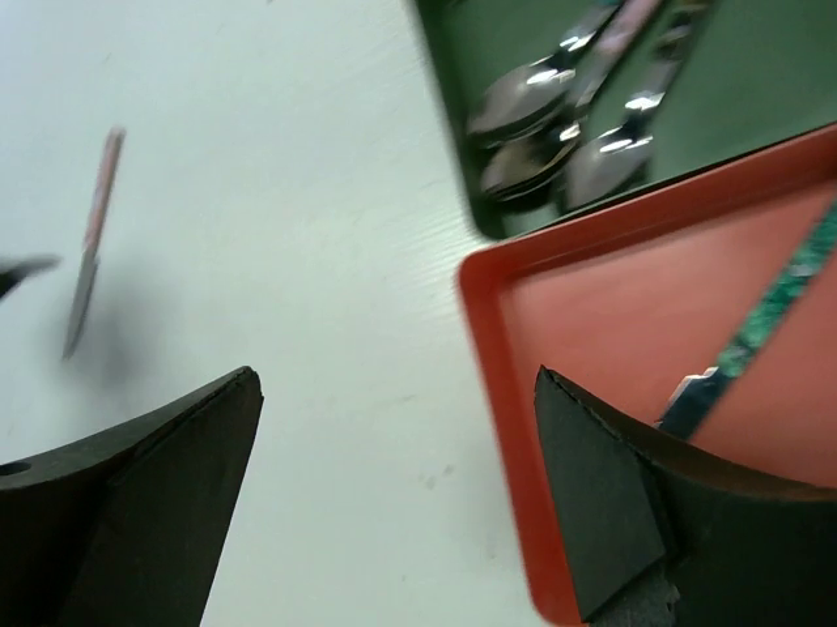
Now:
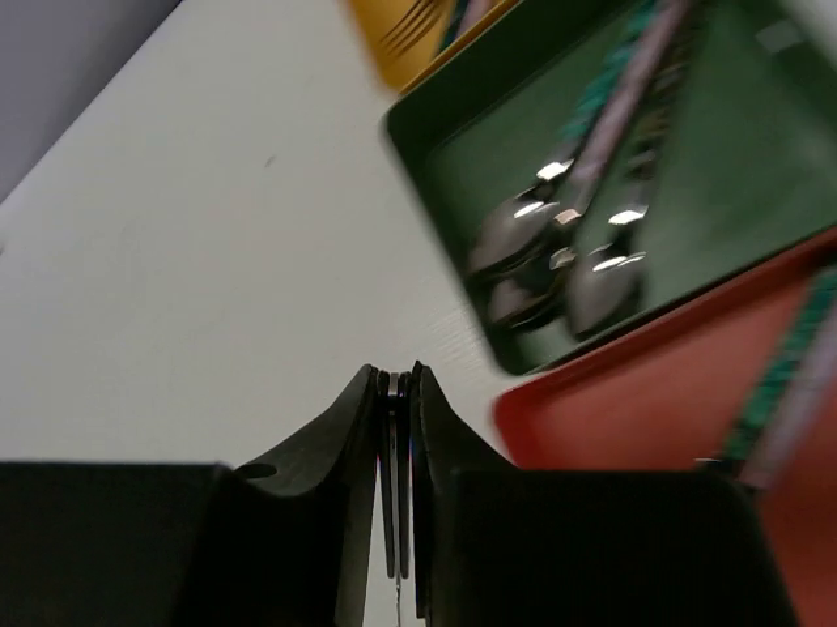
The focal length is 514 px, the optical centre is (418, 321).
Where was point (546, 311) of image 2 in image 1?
[540, 187]
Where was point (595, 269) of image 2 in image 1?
[600, 151]
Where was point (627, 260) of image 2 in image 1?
[633, 144]
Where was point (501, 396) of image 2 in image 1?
[469, 256]
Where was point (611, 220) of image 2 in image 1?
[623, 103]
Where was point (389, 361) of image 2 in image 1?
[370, 227]
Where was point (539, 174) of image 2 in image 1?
[561, 43]
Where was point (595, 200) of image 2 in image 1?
[613, 77]
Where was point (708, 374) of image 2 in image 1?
[691, 275]
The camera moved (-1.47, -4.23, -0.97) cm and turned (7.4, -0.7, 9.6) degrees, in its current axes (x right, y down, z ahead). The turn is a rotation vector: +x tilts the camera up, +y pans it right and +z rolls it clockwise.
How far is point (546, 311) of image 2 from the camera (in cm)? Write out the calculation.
In image 1: (540, 187)
Lens distortion: small
With the camera's turn undone = (540, 187) rotated by (-7.4, 0.7, -9.6) degrees = (525, 237)
Shift in y = 237 − 311 = -74 px
Pixels from centre = 237 − 321 = -84 px
Depth = (focal length × move down − pixels from centre × move ahead) / shift = (514 × (-4.23) − (-84) × (-0.97)) / (-74) = (-2174.22 − 81.48) / (-74) = -2255.7 / (-74) = 30.5 cm
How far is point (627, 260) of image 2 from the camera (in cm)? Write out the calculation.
In image 1: (633, 144)
Lens distortion: small
With the camera's turn undone = (633, 144) rotated by (-7.4, 0.7, -9.6) degrees = (606, 182)
Shift in y = 182 − 260 = -78 px
Pixels from centre = 182 − 321 = -139 px
Depth = (focal length × move down − pixels from centre × move ahead) / shift = (514 × (-4.23) − (-139) × (-0.97)) / (-78) = (-2174.22 − 134.83) / (-78) = -2309.05 / (-78) = 29.6 cm
